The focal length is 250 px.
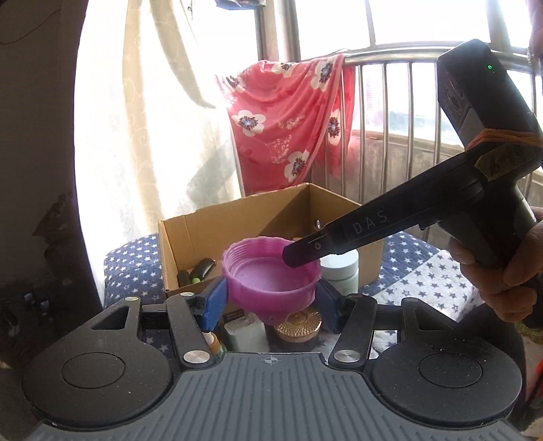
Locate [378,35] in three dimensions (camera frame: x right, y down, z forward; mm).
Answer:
(576, -1028, 1011)

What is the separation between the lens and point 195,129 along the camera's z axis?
37.06 inches

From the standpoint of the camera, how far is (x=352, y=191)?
1.459 metres

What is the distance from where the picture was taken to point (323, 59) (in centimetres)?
117.3

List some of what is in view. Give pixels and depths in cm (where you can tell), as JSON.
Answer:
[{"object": "small white box", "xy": [246, 334], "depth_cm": 25.0}, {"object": "gold round lid", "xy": [299, 326]}, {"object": "star-patterned blue cloth", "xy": [417, 271], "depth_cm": 35.3}, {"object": "pink ribbed plastic bowl", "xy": [268, 275]}, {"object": "open cardboard box", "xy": [238, 221], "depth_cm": 41.8}]

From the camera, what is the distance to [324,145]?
1400 millimetres

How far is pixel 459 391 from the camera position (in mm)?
41

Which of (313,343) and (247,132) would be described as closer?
(313,343)

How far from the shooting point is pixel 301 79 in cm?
132.1

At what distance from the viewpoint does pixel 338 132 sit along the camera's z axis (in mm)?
1307

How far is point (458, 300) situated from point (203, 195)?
99.7 cm

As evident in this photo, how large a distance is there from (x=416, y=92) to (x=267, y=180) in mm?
955

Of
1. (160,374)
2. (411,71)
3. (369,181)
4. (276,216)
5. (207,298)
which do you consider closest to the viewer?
(160,374)

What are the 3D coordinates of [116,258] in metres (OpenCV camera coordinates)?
(-0.337, 0.067, 0.493)

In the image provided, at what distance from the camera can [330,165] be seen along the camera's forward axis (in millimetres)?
1468

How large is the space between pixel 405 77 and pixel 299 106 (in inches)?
23.73

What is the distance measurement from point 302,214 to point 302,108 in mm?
1038

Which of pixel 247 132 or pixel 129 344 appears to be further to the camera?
pixel 247 132
